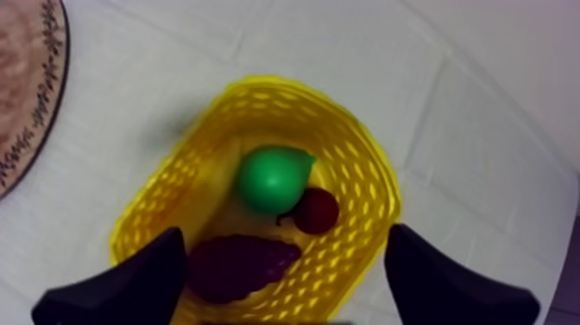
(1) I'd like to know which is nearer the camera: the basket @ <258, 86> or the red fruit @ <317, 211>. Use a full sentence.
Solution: Looking at the basket @ <258, 86> and the red fruit @ <317, 211>, what sits nearer the lens is the basket.
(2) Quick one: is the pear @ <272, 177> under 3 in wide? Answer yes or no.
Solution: yes
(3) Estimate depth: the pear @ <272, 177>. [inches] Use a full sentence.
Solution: The range from the camera to the pear @ <272, 177> is 11.0 in.
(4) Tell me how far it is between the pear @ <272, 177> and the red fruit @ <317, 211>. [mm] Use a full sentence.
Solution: A straight line from the pear @ <272, 177> to the red fruit @ <317, 211> would be 60 mm long.
